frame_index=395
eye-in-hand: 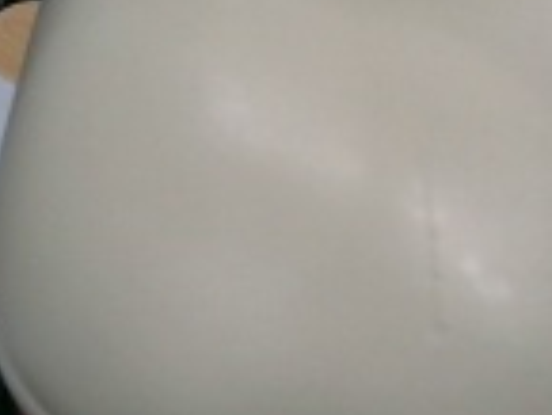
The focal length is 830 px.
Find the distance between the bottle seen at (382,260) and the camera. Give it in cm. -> 5.7 cm
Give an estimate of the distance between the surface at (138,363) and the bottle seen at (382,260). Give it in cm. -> 1.8 cm
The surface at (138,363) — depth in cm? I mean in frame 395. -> 5.7 cm
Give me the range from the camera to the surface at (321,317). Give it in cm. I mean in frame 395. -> 5.6 cm
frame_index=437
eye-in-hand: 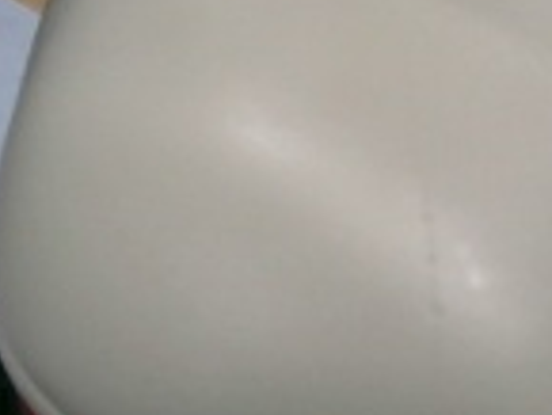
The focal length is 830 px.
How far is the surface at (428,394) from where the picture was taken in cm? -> 5.4 cm
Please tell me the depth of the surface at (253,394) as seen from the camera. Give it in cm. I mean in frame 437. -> 5.5 cm
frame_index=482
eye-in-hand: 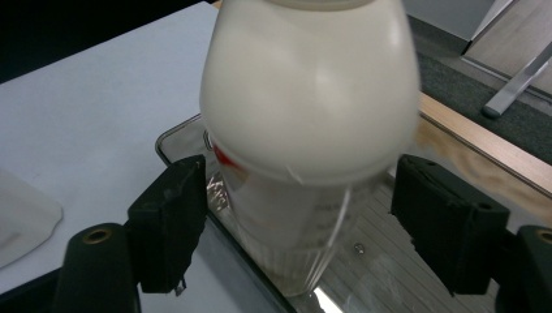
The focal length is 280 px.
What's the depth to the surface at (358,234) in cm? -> 22.3 cm
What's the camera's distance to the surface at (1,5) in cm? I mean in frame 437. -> 41.0 cm
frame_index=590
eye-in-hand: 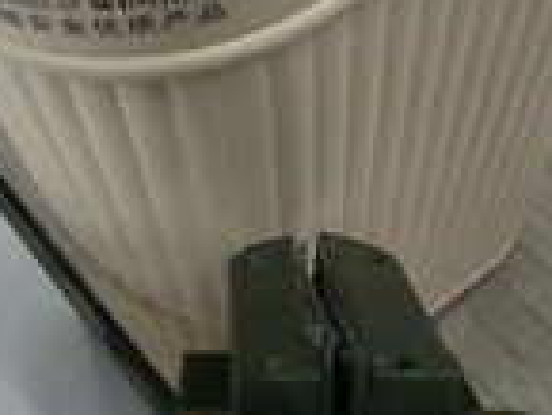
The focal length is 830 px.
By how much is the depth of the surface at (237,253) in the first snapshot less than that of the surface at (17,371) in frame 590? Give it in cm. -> 12.5 cm
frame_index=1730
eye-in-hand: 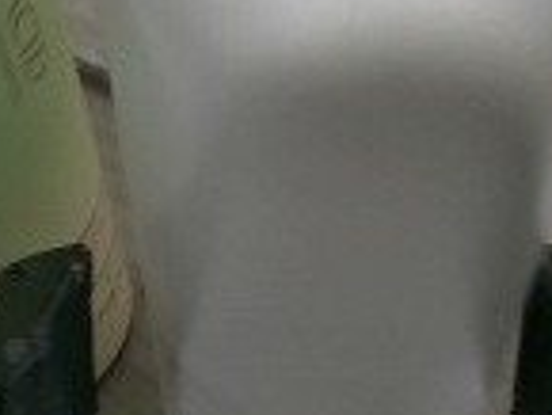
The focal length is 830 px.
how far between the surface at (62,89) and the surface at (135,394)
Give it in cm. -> 10.4 cm
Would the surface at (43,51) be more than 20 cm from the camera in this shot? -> no
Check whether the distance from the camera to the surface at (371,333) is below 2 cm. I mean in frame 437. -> no
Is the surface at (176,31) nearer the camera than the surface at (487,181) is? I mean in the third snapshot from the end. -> no
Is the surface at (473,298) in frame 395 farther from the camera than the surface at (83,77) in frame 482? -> no
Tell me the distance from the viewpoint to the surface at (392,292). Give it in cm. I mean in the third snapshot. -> 20.0 cm
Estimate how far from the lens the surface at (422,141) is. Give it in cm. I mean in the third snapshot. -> 20.8 cm
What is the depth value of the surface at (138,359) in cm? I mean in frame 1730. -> 25.0 cm
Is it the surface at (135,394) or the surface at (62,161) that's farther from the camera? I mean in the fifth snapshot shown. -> the surface at (135,394)
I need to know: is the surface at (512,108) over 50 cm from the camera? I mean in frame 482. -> yes
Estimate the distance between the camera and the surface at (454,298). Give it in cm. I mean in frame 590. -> 18.5 cm
